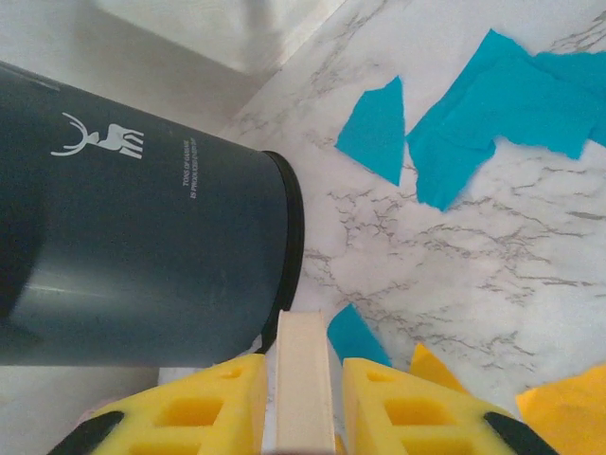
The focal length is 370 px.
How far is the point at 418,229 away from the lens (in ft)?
0.72

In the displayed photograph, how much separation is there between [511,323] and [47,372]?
0.63 m

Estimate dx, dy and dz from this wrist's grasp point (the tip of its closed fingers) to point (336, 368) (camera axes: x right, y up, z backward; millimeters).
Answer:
(22, -57, -158)

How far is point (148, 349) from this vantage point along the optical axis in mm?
278

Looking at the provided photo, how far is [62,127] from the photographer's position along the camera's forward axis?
23.4cm

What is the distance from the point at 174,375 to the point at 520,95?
501 millimetres

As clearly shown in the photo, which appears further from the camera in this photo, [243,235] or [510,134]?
[243,235]

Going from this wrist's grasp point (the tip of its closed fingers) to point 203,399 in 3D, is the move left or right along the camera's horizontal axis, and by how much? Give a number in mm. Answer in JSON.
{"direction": "left", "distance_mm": 19}

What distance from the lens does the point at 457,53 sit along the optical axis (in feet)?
0.73

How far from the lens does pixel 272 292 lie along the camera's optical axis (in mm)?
303

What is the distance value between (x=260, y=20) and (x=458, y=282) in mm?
310

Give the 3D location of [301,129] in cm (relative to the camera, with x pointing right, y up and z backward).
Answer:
(-0.1, 9.7, -35.7)

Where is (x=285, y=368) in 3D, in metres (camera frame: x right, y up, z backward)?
(-0.004, -0.035, -0.094)

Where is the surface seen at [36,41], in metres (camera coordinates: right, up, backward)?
(-0.274, 0.195, -0.381)

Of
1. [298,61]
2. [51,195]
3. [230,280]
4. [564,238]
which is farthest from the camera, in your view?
[298,61]

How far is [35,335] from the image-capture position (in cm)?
23.1

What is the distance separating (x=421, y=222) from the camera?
8.61 inches

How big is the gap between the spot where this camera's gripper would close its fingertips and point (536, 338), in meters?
0.12

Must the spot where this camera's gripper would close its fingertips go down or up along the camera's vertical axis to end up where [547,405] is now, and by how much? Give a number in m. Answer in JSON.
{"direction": "down", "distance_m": 0.034}

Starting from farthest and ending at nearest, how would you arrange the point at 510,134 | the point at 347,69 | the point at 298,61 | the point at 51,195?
the point at 298,61
the point at 347,69
the point at 51,195
the point at 510,134

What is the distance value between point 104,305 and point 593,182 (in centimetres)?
27.3

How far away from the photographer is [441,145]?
0.714 feet

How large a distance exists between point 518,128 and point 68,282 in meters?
0.27

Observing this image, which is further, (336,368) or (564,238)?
(336,368)

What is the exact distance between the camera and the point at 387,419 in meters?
0.06

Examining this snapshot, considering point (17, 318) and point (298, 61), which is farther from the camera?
point (298, 61)

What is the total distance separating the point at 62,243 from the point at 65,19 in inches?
10.35
